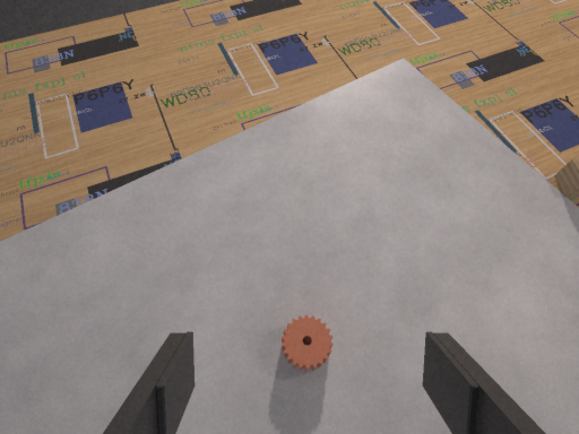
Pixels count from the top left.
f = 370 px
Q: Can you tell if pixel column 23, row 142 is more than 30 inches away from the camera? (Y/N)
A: N.
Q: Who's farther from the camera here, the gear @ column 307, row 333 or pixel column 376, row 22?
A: Pixel column 376, row 22.
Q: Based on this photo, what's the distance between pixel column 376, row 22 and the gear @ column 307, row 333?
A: 16.9 inches.
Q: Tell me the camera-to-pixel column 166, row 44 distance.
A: 18.6 inches.
